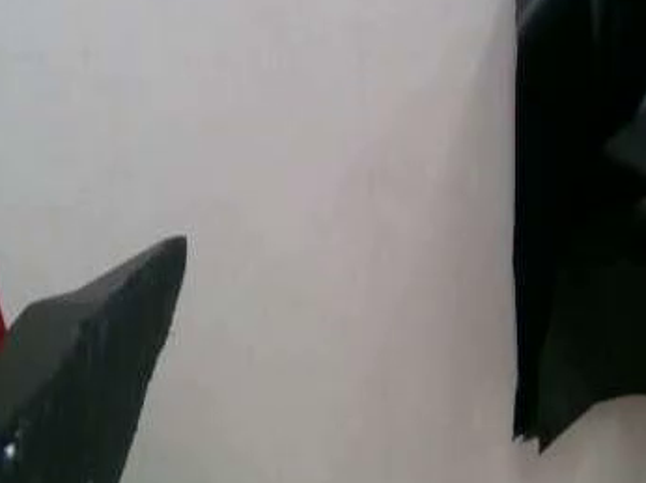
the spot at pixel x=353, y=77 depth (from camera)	48 cm.
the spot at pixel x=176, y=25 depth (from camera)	48 cm.
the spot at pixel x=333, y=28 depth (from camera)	47 cm.
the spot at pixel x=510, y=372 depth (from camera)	54 cm.
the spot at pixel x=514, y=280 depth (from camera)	48 cm.
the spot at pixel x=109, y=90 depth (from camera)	50 cm.
